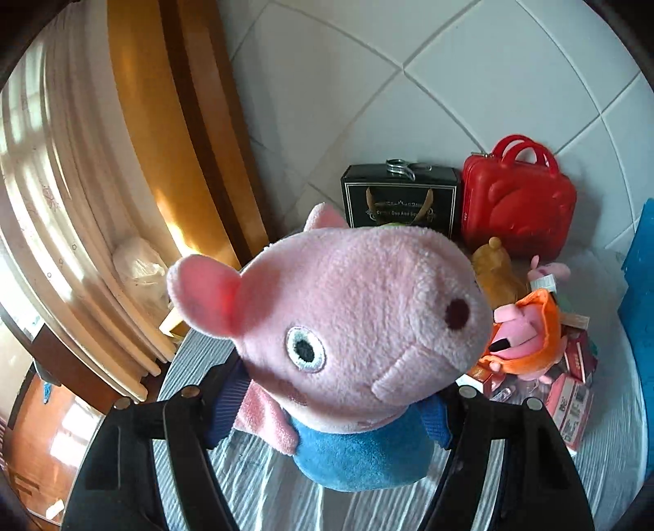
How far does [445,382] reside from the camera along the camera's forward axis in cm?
6.2

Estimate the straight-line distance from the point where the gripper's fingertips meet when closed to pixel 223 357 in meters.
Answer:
0.417

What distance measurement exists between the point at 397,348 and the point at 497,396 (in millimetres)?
380

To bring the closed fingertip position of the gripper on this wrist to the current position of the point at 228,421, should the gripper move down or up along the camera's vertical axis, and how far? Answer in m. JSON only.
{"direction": "down", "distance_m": 0.019}

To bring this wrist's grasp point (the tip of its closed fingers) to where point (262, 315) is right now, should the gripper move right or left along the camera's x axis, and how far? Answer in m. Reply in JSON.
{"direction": "left", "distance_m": 0.022}

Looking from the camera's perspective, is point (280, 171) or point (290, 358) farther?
point (280, 171)

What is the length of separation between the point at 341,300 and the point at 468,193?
53.2 centimetres

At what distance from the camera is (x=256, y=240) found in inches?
30.62

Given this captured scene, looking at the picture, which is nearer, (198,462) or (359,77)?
(198,462)

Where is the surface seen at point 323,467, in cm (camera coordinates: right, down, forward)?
(-0.1, 9.6, 10.0)

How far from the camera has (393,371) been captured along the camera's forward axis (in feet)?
0.208

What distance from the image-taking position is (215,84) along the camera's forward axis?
45.3 centimetres

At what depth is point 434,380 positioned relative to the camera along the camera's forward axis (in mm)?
61

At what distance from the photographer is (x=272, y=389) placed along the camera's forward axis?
0.090m

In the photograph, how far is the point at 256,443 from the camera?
0.327m

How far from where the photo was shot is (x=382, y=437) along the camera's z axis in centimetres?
9.4

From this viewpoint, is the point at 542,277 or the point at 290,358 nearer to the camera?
the point at 290,358

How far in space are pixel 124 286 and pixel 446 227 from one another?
4.649 ft

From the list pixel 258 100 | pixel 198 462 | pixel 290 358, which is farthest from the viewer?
pixel 258 100

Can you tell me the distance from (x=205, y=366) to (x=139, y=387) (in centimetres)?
121.4

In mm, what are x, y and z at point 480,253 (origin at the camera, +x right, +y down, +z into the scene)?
(295, -45, 416)

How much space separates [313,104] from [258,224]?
1.269ft

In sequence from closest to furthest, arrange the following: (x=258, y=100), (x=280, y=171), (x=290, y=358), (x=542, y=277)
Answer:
(x=290, y=358) → (x=542, y=277) → (x=258, y=100) → (x=280, y=171)

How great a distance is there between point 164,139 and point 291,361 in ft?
2.511

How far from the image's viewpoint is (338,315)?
0.068 meters

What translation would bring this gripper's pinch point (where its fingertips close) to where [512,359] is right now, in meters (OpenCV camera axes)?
(0.223, 0.064, 0.097)

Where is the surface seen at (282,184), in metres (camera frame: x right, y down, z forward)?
(-0.135, -0.286, 0.735)
